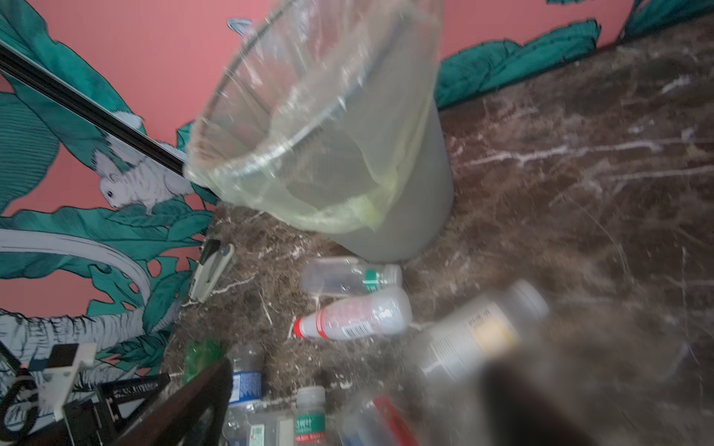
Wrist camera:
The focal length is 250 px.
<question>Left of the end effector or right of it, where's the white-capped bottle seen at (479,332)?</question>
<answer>Right</answer>
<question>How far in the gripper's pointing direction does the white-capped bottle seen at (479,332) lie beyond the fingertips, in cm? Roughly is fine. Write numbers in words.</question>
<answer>Thirteen centimetres</answer>
